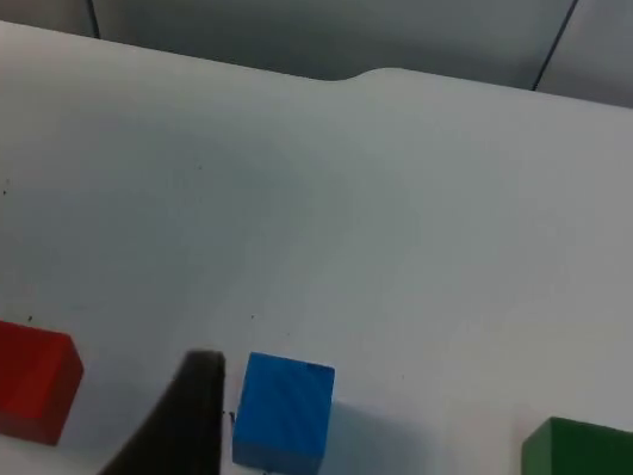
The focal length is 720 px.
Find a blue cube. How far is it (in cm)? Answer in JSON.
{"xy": [283, 408], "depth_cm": 39.3}
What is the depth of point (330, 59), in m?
0.662
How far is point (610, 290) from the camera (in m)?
0.497
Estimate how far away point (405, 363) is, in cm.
46.3
